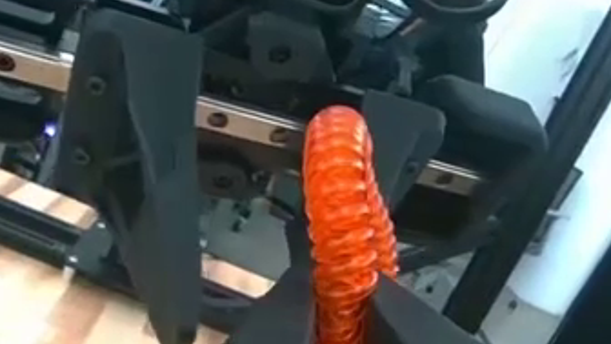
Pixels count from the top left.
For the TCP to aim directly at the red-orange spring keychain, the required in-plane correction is 0.1 centimeters to the right and 1.8 centimeters up.
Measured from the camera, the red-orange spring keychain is 9.6 centimeters away.
